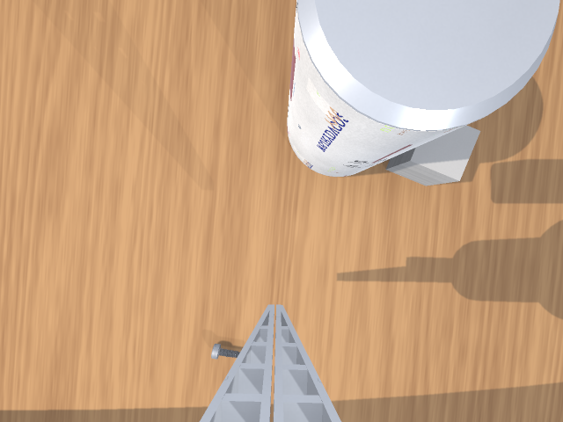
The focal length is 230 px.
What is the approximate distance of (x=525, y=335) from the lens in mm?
174

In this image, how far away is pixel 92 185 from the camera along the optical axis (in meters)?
0.171

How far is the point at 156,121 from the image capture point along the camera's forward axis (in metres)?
0.170

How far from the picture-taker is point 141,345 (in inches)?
6.82

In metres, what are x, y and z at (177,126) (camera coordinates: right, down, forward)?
(-0.077, -0.063, 0.170)

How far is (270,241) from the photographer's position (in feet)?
0.565

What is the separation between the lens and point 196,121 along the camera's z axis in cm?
17.0

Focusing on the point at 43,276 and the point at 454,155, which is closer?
the point at 454,155

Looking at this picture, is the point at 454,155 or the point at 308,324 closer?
the point at 454,155

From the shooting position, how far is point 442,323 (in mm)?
174

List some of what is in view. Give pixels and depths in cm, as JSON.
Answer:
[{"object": "cube", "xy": [437, 158], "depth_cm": 13.9}, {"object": "can", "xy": [405, 72], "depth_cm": 6.1}, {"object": "bolt", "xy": [223, 352], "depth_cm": 16.8}]

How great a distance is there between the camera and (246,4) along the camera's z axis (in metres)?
0.169

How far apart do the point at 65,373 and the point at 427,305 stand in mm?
278

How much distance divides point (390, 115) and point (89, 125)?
206mm

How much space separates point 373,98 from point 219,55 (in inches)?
6.05

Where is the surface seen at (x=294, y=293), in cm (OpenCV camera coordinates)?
(1.0, 6.2, 17.3)

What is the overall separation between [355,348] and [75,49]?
0.305m
